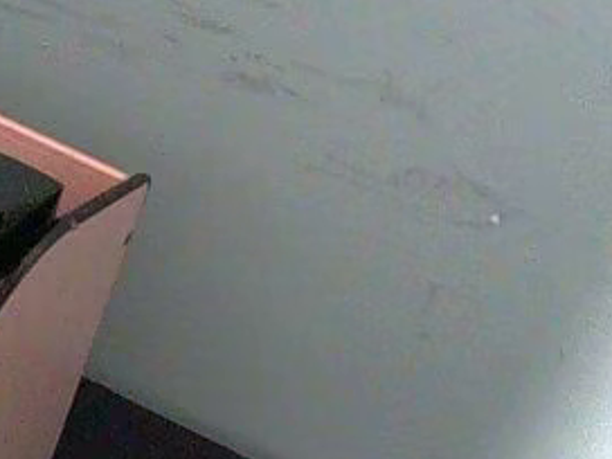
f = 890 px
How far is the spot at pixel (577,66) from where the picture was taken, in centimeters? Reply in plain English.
Close to 37.3 cm.
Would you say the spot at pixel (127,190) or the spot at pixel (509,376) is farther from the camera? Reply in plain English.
The farther one is the spot at pixel (509,376).
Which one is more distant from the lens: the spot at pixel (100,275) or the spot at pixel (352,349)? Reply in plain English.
The spot at pixel (352,349), I'd say.
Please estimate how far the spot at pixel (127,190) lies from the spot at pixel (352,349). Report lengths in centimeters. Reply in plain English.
approx 16.7 cm
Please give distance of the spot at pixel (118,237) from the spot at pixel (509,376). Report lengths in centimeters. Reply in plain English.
Around 20.2 cm.
